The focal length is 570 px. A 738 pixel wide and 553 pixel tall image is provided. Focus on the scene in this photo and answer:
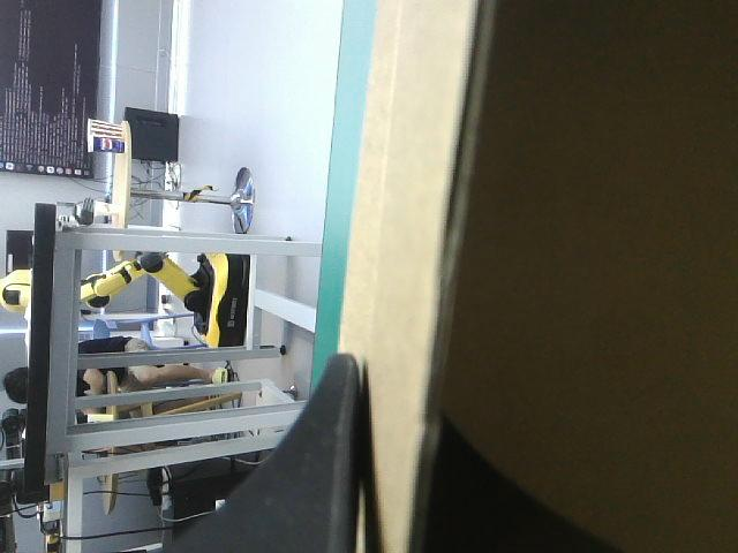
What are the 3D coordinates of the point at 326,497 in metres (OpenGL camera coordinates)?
(-0.004, -0.030, -0.069)

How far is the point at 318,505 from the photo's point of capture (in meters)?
0.07

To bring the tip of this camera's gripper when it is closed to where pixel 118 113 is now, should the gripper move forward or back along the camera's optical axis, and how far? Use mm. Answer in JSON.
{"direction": "forward", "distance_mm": 4033}

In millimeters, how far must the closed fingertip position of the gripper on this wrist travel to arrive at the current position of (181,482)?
2645

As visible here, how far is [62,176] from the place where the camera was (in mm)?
4027

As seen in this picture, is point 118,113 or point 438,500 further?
point 118,113

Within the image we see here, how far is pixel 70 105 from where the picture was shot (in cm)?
400.2

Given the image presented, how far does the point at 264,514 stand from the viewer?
0.07 m

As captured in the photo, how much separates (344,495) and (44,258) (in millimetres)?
1517

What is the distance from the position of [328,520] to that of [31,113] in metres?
4.54

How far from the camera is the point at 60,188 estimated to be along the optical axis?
4.02m

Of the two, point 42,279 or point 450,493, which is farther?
point 42,279

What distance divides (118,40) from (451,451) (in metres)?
4.64

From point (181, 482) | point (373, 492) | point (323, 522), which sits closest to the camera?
point (323, 522)

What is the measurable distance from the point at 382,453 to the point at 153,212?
408.8cm

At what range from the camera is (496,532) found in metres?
0.06

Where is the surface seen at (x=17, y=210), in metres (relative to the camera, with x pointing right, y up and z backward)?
(-2.343, 0.257, -3.901)

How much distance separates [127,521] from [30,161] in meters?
2.59

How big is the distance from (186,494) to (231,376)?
32.65 inches

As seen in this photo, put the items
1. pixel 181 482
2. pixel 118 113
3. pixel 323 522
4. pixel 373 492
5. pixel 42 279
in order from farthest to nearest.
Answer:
pixel 118 113, pixel 181 482, pixel 42 279, pixel 373 492, pixel 323 522

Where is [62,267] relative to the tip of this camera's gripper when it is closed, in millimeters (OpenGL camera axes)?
(-768, -19, -1345)

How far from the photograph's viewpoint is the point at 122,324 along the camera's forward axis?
11.878ft

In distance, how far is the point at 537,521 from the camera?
0.06m

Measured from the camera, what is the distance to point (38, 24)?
12.629 ft

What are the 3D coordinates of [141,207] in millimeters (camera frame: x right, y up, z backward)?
(-1501, 272, -3861)

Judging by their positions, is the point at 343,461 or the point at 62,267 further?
the point at 62,267
